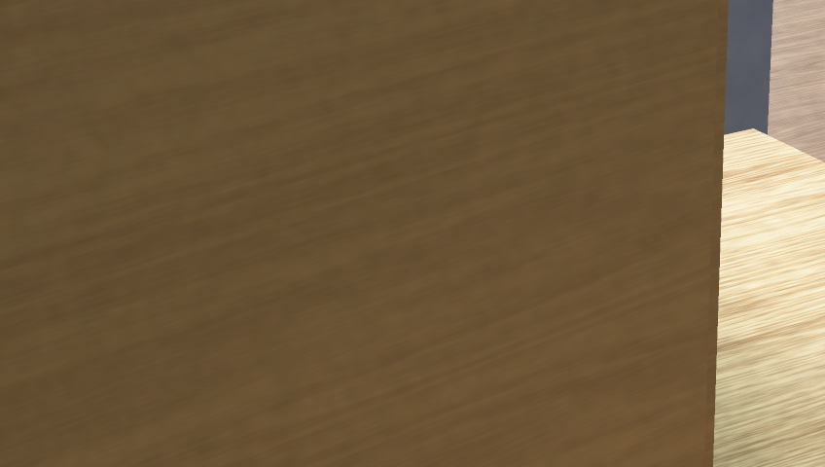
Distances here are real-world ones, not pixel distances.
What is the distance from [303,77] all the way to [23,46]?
2.74 inches

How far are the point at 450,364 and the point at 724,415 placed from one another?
24.6 cm

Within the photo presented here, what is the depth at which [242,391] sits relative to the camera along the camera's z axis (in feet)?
1.395

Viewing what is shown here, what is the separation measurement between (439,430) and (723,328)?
30.8cm

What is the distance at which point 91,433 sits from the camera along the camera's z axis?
0.402 metres

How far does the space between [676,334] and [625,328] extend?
22 mm

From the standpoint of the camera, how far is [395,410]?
0.457 m

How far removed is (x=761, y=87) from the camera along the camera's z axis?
1.974 meters

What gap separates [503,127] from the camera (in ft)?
1.482

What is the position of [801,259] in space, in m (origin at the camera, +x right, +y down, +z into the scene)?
(0.173, 0.012, 0.813)

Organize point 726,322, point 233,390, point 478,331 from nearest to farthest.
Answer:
point 233,390 < point 478,331 < point 726,322

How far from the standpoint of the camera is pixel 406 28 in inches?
16.67

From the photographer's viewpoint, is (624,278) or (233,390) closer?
(233,390)

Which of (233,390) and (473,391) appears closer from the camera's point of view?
(233,390)

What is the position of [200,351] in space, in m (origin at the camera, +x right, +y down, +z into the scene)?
(-0.048, 0.027, 0.414)

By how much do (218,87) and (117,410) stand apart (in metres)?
0.075

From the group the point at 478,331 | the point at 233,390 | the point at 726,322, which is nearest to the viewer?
the point at 233,390

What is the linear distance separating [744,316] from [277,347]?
0.374m

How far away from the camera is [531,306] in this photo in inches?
18.77

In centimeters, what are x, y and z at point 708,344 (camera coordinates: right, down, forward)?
(8.7, 3.3, 53.3)

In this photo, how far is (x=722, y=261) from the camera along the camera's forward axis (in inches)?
32.03

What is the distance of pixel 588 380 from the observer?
499 mm

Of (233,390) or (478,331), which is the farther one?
(478,331)
